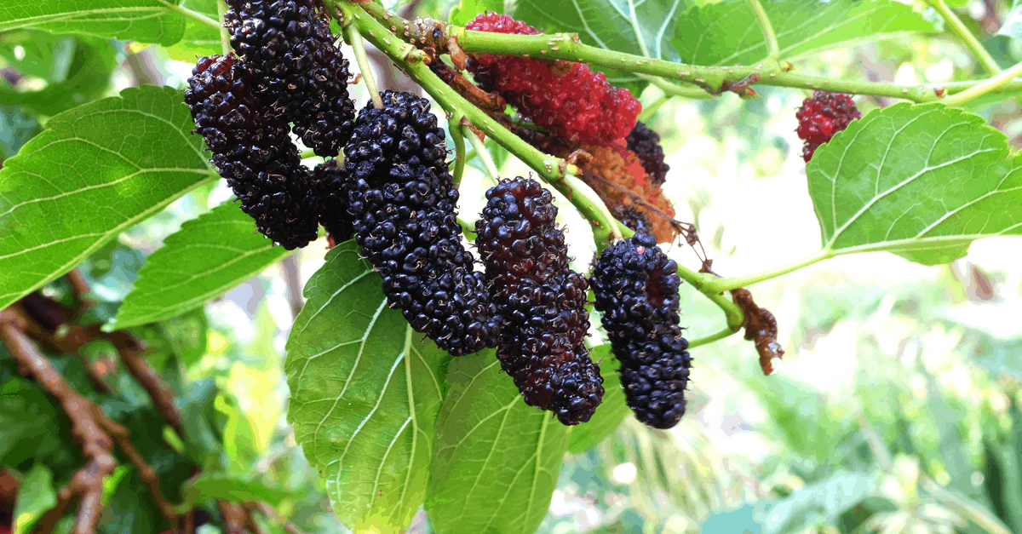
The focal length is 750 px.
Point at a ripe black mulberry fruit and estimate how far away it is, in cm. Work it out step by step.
Location: (417, 224)
Opposite edges: (370, 103), (462, 353)
Span in pixels = √((462 − 370)² + (353 − 103)²) = 266 px
Actual span ≈ 2.7 cm
Depth = focal length × actual span / span in pixels = 750 × 2.7 / 266 = 7.6 cm
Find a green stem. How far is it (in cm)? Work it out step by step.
Location: (758, 276)
Opposite edges: (699, 289), (832, 255)
Span in pixels = √((832 − 699)² + (289 − 255)²) = 137 px
Actual span ≈ 1.7 cm
Depth = focal length × actual span / span in pixels = 750 × 1.7 / 137 = 9.3 cm
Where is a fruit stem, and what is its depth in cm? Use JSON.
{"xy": [363, 64], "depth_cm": 7.5}
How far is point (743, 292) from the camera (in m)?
0.099
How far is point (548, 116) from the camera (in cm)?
9.7
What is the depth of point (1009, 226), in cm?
9.3
